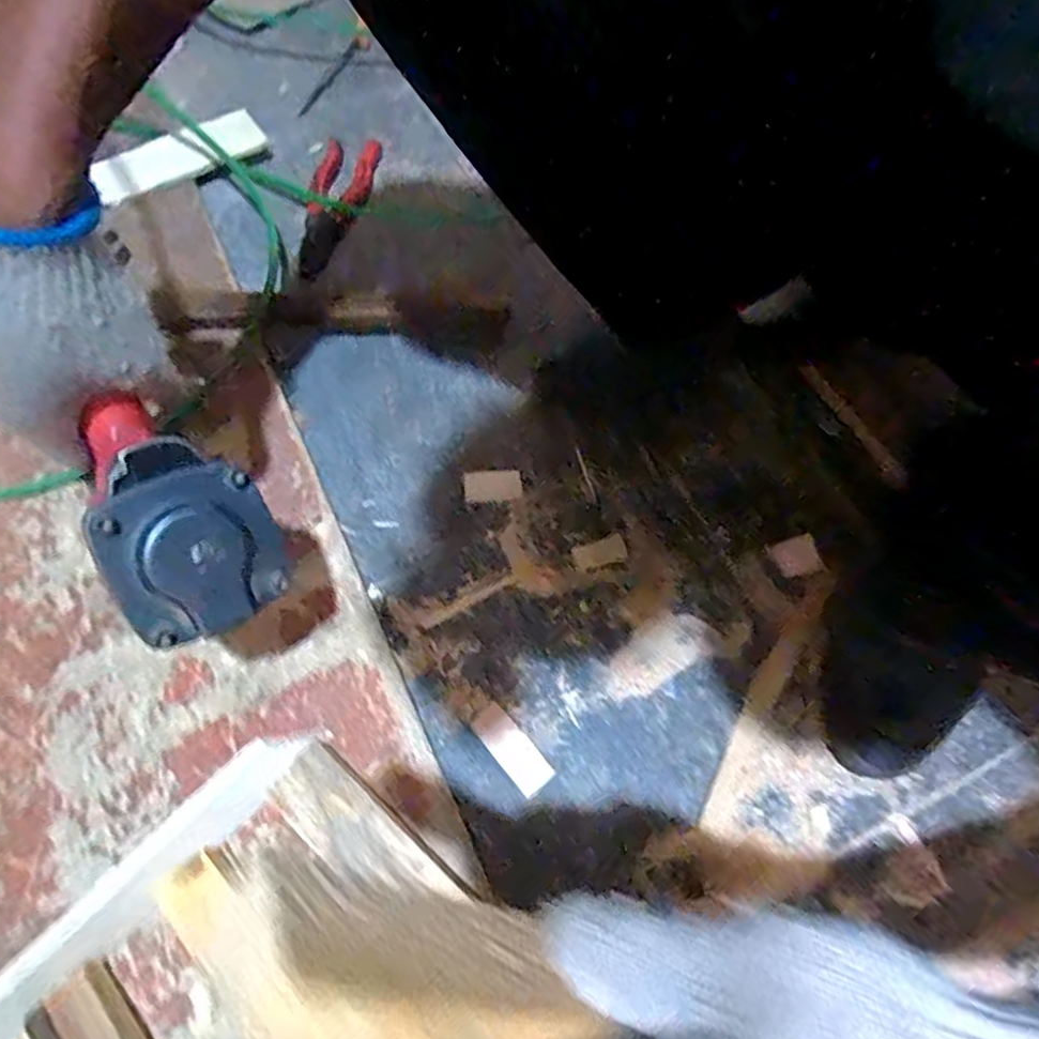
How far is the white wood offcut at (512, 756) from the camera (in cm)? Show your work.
Edge pixels: (480, 709), (543, 787)
Physical size parallel to the image plane ~ 6.7 cm
Size in the image = sqrt((543 - 480)**2 + (787 - 709)**2) = 100 px
Focal length ~ 650 px
Distance = focal length * physical size / size in the image = 650 * 6.7 / 100 = 43.5 cm
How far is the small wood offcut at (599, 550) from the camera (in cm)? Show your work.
Edge pixels: (572, 564), (626, 545)
Physical size parallel to the image plane ~ 4.4 cm
Size in the image = sqrt((626 - 572)**2 + (564 - 545)**2) = 57 px
Distance = focal length * physical size / size in the image = 650 * 4.4 / 57 = 50.2 cm
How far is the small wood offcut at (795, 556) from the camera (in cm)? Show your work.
Edge pixels: (768, 558), (813, 539)
Physical size parallel to the image plane ~ 3.7 cm
Size in the image = sqrt((813 - 768)**2 + (558 - 539)**2) = 49 px
Distance = focal length * physical size / size in the image = 650 * 3.7 / 49 = 49.1 cm
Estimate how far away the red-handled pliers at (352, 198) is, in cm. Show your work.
Edge pixels: (368, 140), (312, 281)
Physical size parallel to the image plane ~ 15.5 cm
Size in the image = sqrt((368 - 312)**2 + (281 - 140)**2) = 152 px
Distance = focal length * physical size / size in the image = 650 * 15.5 / 152 = 66.3 cm
